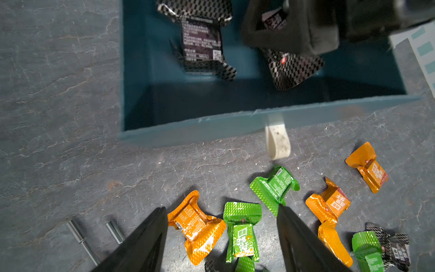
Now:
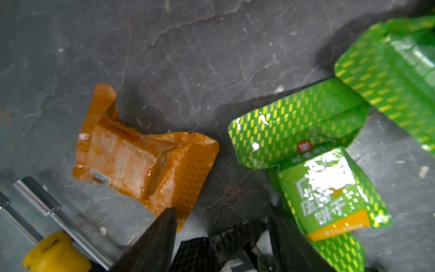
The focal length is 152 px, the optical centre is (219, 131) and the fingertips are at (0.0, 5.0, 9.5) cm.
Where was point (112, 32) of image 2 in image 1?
[183, 161]
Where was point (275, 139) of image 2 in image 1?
[235, 214]
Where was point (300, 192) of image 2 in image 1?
[238, 235]
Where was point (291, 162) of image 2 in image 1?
[238, 224]
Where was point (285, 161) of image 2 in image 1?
[236, 223]
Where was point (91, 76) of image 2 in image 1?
[169, 174]
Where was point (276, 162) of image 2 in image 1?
[234, 222]
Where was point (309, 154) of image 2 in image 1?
[243, 223]
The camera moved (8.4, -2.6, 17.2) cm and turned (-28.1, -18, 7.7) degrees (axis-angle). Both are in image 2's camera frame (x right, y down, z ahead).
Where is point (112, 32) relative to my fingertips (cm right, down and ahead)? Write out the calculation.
Same point in image 1: (183, 161)
Lens distortion: small
Without the rotation = (183, 161) rotated by (28.1, 18, -7.7) degrees = (231, 86)
Disparity in x = 231 - 112 = 119 px
Pixels from centre = 231 - 219 = 12 px
Depth = (focal length * move right - pixels from centre * move ahead) / disparity = (152 * 8.4 - 12 * 17.2) / 119 = (1276.8 - 206.4) / 119 = 1070.4 / 119 = 9.0 cm
Right of the camera ~ -6.3 cm
Down from the camera ~ -5.5 cm
Offset = (right, down, depth) - fingertips = (-6.3, -5.5, 9.0) - (0.0, 5.0, 9.5) = (-6.3, -10.5, -0.5) cm
Would the fingertips close on that exact spot? no
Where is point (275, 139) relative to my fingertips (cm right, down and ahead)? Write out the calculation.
Same point in image 1: (235, 214)
Lens distortion: small, but non-square pixels can throw off triangulation
Estimated depth ~ 8.1 cm
Right of the camera = (x - centre x) * depth / focal length = (275 - 219) * 8.1 / 152 = 3.0 cm
Down from the camera = (y - centre y) * depth / focal length = (139 - 131) * 8.1 / 152 = 0.4 cm
Offset = (right, down, depth) - fingertips = (3.0, 0.4, 8.1) - (0.0, 5.0, 9.5) = (3.0, -4.6, -1.4) cm
Would the fingertips close on that exact spot? no
